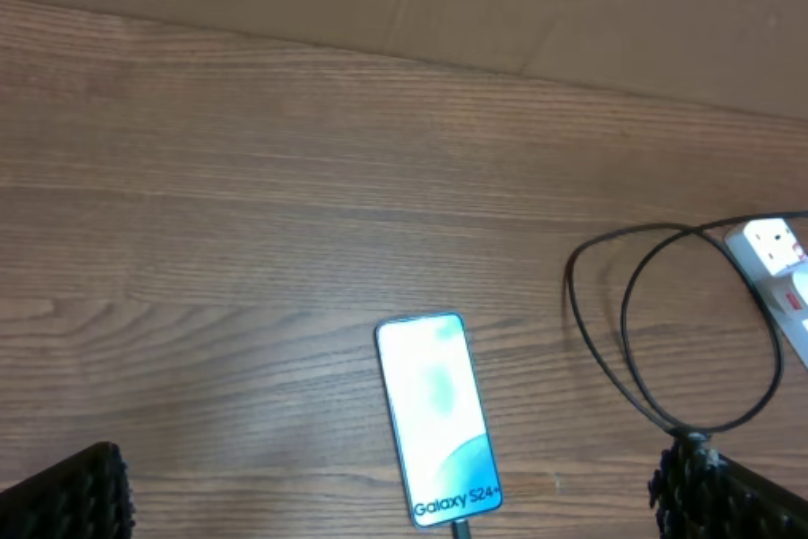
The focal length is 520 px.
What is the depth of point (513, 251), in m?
0.472
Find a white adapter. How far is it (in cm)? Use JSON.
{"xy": [796, 279], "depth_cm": 47.7}
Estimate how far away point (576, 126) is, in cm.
52.9
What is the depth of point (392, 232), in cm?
44.9
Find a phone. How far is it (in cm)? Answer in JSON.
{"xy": [437, 417], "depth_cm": 40.5}
